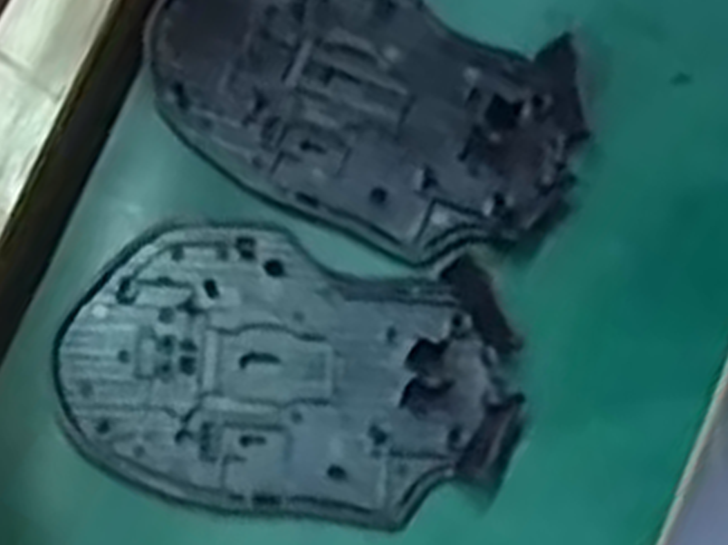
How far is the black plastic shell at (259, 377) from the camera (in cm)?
38.5
